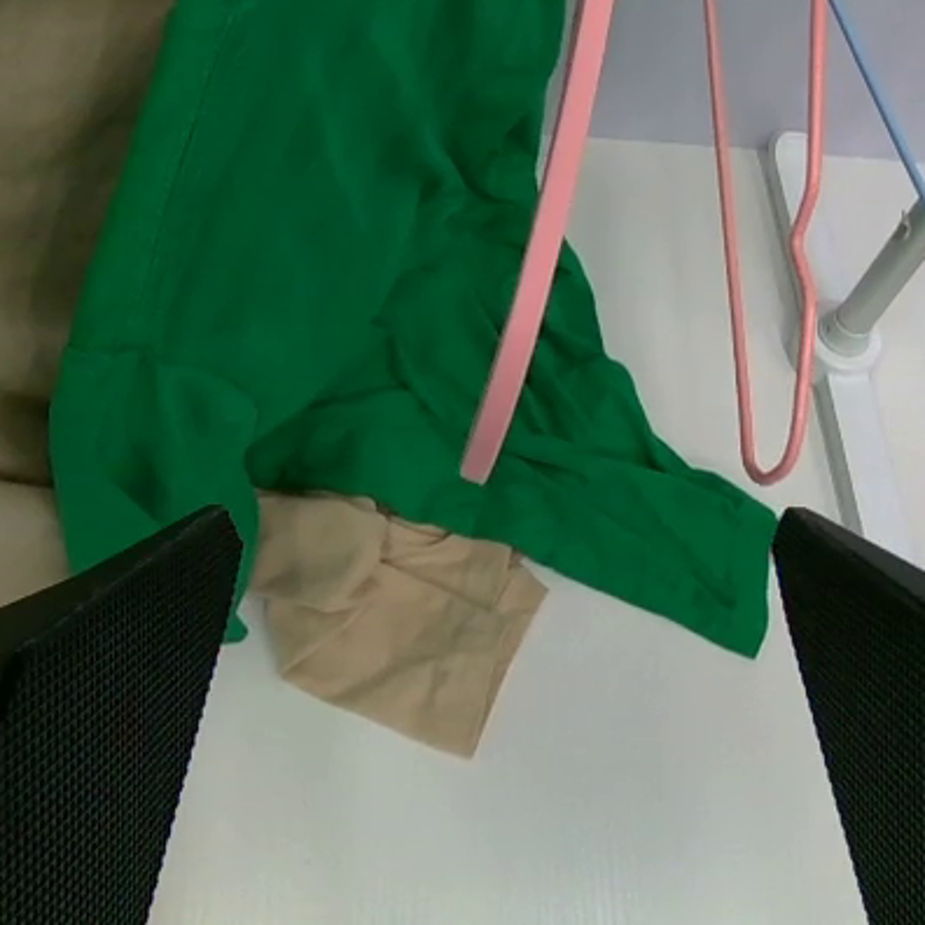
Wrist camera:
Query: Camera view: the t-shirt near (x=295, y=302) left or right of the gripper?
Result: left
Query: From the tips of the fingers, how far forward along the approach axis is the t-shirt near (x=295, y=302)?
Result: 18.3 centimetres
